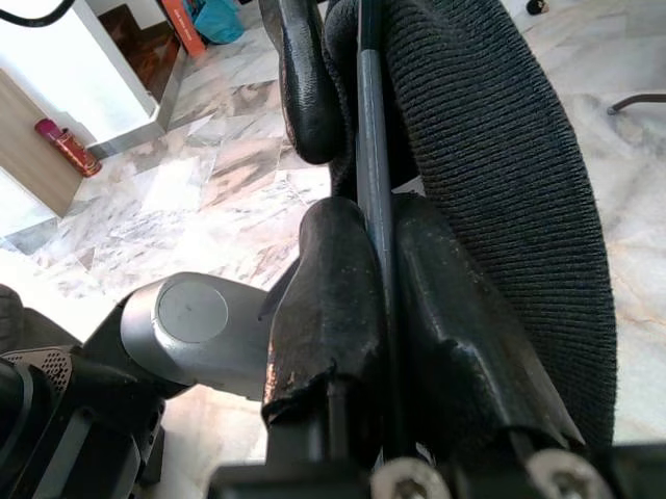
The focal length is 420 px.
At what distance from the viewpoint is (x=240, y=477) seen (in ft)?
0.203

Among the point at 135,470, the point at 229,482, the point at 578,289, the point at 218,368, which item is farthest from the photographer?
the point at 218,368

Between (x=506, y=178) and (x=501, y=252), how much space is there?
0.050ft

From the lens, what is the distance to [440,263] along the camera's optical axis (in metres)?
0.065

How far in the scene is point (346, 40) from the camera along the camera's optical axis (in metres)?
0.094

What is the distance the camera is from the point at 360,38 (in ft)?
0.295

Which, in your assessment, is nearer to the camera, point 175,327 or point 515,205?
point 515,205

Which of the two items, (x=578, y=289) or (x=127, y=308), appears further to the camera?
(x=127, y=308)

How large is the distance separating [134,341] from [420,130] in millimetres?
285

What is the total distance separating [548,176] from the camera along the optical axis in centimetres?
8.6

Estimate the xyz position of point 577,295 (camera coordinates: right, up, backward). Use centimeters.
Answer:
(4.9, -1.0, -8.6)

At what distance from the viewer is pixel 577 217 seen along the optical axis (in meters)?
0.085

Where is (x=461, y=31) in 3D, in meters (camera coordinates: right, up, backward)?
(0.027, 0.046, -0.089)

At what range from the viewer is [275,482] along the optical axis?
0.197ft

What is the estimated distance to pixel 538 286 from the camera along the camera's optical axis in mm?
87

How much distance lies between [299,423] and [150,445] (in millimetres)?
267

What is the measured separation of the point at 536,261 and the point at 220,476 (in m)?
0.071

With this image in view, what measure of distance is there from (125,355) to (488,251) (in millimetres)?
296

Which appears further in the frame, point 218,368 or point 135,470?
point 218,368

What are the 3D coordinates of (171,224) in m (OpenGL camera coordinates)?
(-0.623, 0.091, -1.592)

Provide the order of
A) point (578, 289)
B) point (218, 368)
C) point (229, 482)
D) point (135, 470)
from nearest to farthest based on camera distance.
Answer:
1. point (229, 482)
2. point (578, 289)
3. point (135, 470)
4. point (218, 368)

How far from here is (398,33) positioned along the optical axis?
0.290 ft
